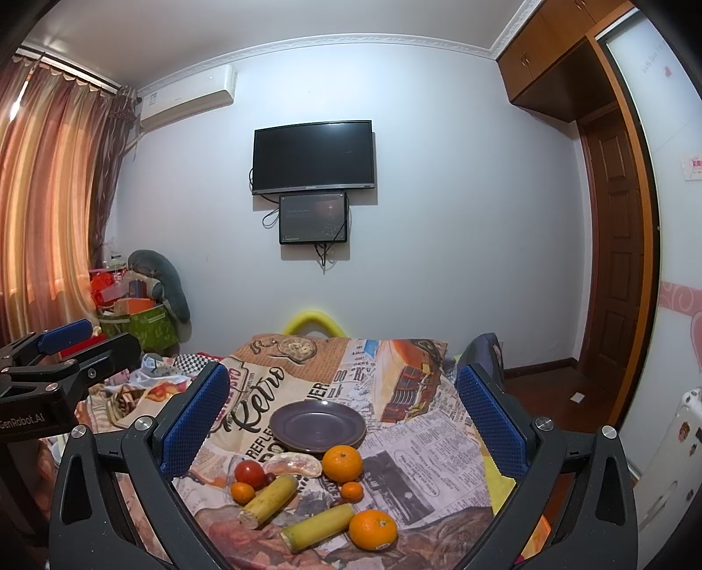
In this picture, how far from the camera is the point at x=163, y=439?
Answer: 6 cm
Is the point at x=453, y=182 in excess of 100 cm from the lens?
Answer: yes
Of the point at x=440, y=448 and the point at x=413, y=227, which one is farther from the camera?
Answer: the point at x=413, y=227
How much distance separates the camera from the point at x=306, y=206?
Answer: 148 cm
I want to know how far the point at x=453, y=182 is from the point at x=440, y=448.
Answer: 152 cm
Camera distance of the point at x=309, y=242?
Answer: 152 cm
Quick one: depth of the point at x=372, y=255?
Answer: 158 cm
